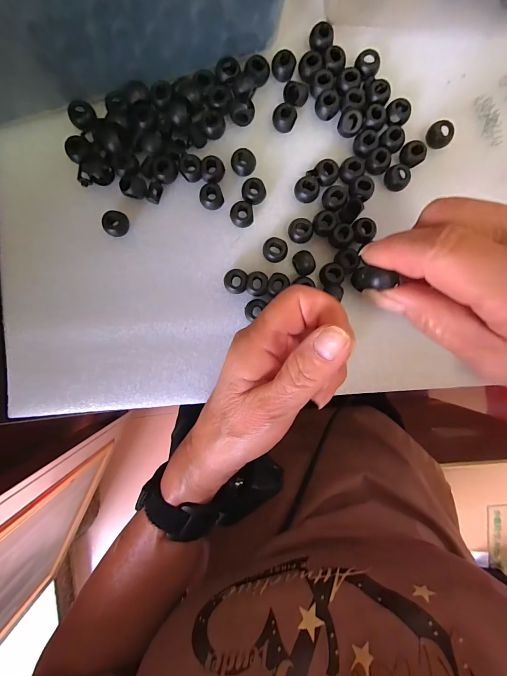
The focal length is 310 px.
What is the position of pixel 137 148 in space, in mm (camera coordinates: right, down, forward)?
(-91, -148, 242)

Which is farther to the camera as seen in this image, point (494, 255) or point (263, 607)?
point (263, 607)

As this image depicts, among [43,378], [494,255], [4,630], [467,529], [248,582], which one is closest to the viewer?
[494,255]

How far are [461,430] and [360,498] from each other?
0.61 m

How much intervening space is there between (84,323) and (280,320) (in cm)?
18.7

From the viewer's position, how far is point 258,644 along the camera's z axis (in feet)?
0.65

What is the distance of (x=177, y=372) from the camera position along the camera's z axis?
24.9cm

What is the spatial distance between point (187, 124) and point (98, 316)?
17.2cm

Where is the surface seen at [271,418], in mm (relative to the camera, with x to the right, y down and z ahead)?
(10, 43, 164)

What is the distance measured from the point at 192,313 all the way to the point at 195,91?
0.17m

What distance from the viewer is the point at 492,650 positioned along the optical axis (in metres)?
0.17

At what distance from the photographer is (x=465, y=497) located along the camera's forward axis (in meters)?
0.64

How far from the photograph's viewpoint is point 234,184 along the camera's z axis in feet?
0.81

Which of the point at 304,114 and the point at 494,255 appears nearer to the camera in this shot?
the point at 494,255

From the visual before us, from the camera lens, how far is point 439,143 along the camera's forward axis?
249 millimetres

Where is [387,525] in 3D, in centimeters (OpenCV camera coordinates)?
(12.8, 18.0, 29.7)

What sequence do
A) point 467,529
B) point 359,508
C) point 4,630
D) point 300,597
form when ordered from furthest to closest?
point 4,630, point 467,529, point 359,508, point 300,597

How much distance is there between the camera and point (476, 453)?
2.475ft

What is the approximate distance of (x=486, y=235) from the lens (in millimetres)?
124

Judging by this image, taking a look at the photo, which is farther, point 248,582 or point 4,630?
point 4,630

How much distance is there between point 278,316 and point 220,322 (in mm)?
87

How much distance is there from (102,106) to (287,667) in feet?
1.37

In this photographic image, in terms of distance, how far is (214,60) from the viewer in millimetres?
236
